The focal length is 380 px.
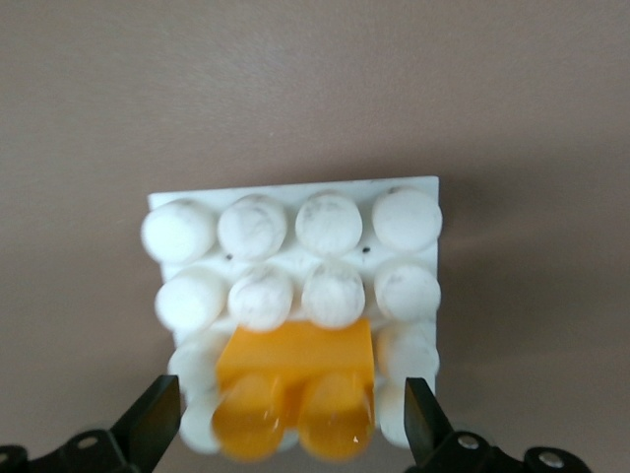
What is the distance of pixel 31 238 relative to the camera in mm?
180

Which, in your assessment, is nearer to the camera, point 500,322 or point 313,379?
point 313,379

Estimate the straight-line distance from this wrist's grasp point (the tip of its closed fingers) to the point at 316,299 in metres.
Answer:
0.038

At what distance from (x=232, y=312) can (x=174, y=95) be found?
96mm

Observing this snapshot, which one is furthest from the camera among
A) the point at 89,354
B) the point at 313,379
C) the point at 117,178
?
the point at 89,354

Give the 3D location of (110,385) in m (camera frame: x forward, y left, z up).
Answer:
(0.200, 0.110, -0.077)

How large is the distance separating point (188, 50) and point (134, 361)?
15.2 cm

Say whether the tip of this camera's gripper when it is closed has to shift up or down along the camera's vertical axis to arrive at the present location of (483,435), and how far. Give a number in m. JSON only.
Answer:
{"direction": "down", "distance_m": 0.040}

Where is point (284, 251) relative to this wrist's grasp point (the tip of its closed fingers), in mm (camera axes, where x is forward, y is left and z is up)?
(6, 4, 57)

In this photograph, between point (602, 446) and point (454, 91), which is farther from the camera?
point (602, 446)

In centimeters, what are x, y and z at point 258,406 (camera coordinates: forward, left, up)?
(13.4, 2.1, -5.8)

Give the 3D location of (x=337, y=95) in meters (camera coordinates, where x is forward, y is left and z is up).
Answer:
(0.159, -0.008, 0.061)

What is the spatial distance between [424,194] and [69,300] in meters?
0.177

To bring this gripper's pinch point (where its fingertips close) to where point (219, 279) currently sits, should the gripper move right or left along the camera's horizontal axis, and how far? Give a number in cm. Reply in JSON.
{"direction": "left", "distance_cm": 3.5}

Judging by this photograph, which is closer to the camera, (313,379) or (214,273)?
(313,379)

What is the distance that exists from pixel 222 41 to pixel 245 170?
53 millimetres

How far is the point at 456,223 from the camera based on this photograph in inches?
6.81

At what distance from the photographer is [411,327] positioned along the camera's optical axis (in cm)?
17.3

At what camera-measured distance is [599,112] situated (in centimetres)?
15.8

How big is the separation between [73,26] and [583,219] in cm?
23.3

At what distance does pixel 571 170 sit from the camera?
165 mm

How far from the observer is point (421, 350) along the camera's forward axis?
6.60 inches

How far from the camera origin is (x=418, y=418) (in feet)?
0.417

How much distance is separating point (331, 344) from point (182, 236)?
0.251 feet

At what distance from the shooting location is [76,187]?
0.568ft

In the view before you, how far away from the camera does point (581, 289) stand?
0.585 feet

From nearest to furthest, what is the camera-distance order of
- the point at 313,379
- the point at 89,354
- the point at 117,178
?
1. the point at 313,379
2. the point at 117,178
3. the point at 89,354
